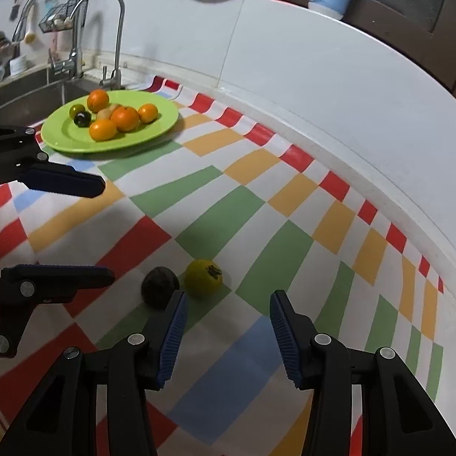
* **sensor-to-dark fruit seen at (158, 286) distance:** 147 mm
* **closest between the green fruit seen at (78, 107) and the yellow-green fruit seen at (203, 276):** the yellow-green fruit
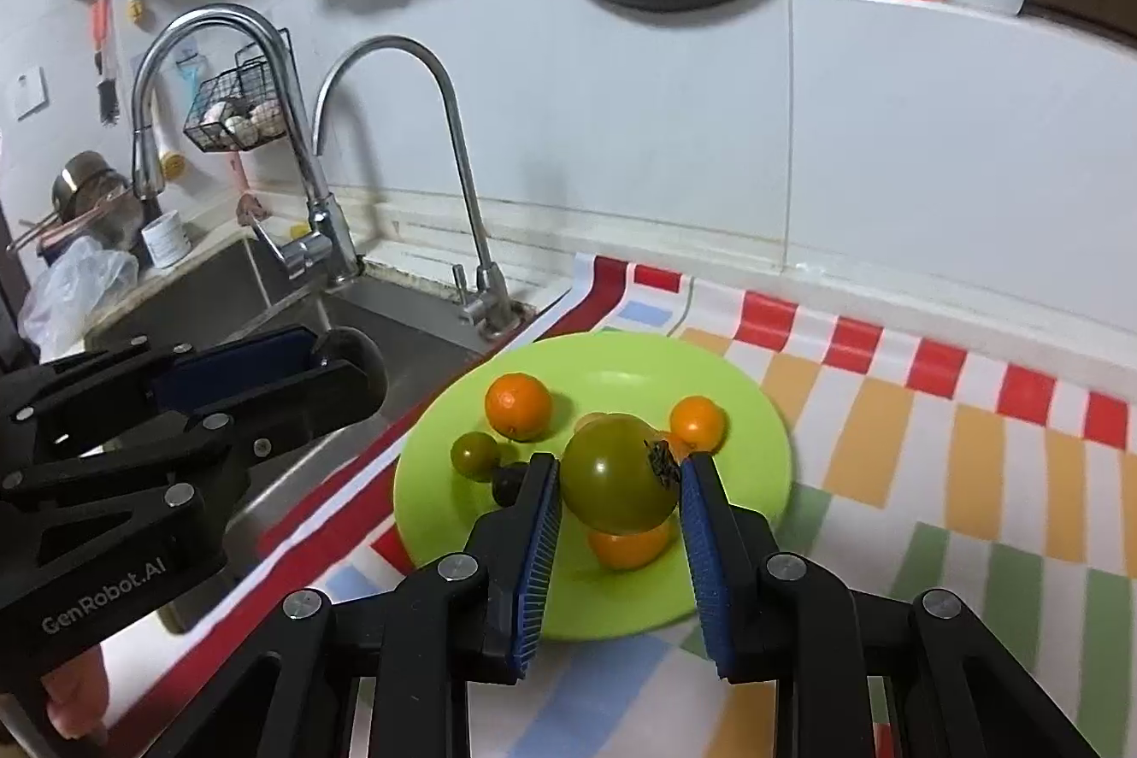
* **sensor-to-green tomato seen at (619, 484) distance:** 112 mm
